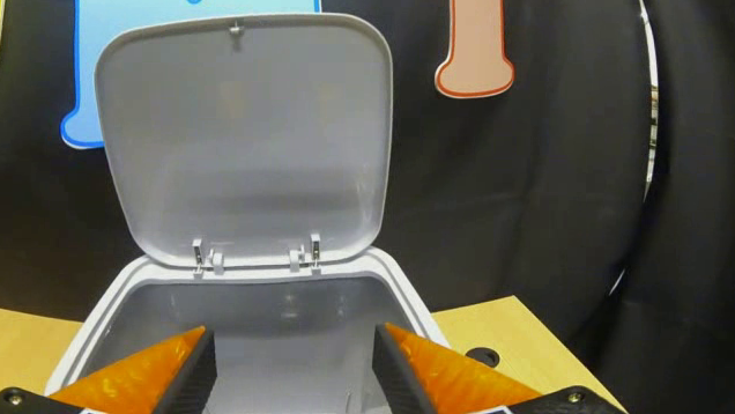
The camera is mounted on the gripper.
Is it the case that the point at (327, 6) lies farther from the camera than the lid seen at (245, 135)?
yes
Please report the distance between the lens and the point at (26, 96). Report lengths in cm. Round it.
Roughly 29 centimetres.
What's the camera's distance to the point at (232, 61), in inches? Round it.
I'd say 7 inches.
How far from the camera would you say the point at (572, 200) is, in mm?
The depth is 561 millimetres.
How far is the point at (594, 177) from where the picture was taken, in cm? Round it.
The camera is 54 centimetres from the point at (594, 177).
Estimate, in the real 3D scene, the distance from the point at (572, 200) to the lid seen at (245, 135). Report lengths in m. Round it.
0.55 metres
